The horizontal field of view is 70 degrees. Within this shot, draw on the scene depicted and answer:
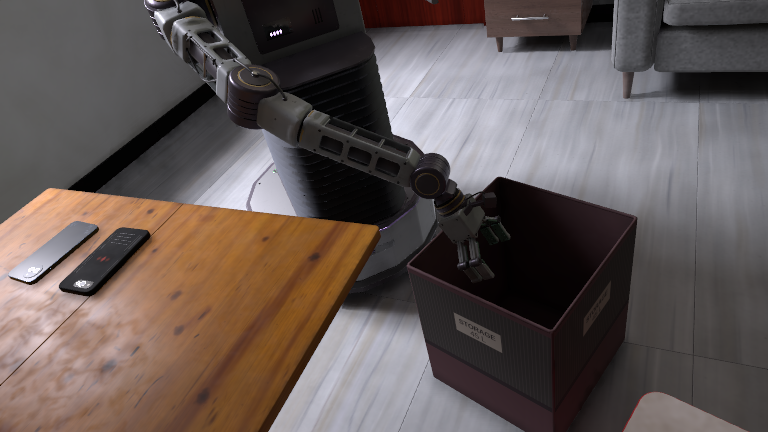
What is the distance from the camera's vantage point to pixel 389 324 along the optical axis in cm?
158.7

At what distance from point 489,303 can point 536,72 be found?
6.044ft

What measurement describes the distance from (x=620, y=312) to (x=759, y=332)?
36.8 cm

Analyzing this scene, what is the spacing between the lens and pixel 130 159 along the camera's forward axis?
2.706 metres

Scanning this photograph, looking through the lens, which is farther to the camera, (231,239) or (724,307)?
(724,307)

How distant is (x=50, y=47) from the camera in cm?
230.7

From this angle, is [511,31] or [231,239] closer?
[231,239]

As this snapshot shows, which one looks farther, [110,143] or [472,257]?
[110,143]

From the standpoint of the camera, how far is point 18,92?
7.255 ft

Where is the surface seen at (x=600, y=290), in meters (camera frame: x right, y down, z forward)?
(0.434, 0.149, 1.109)

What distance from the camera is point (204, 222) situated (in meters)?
0.951

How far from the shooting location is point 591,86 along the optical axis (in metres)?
2.405

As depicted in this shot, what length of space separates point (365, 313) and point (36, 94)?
170.7cm

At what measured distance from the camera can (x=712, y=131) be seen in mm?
1987

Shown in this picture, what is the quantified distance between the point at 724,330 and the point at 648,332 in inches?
6.82

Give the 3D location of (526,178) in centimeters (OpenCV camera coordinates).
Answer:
(51.2, -13.5, 199.0)

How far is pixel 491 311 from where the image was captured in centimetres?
106.2

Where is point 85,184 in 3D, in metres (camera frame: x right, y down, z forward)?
(-1.350, -0.142, 2.504)

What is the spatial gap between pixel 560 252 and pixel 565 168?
710 millimetres

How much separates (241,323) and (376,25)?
119.80 inches

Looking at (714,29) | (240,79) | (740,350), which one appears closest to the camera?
(240,79)

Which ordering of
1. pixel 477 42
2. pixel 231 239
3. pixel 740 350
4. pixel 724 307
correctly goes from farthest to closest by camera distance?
pixel 477 42, pixel 724 307, pixel 740 350, pixel 231 239

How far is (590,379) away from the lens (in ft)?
4.139
